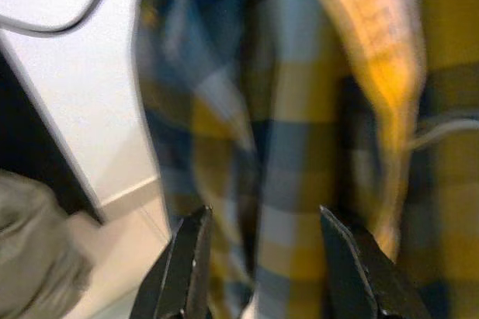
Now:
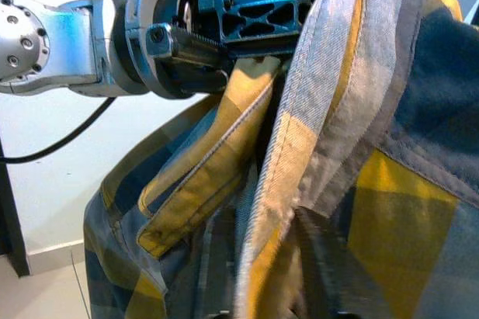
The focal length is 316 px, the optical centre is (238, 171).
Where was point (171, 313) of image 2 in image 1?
on the gripper
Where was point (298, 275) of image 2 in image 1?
out of view
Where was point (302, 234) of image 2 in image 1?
on the gripper
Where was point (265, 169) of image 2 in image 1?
out of view
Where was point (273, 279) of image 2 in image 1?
out of view
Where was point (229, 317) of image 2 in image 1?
out of view
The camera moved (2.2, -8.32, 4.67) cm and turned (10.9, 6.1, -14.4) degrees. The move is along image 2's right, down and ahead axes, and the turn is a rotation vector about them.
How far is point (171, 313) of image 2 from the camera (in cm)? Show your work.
In image 1: it moves with the camera, so can't triangulate
Estimated depth ≈ 6.7 cm
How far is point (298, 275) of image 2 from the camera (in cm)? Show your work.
In image 1: out of view, so can't triangulate
Estimated depth ≈ 9.9 cm
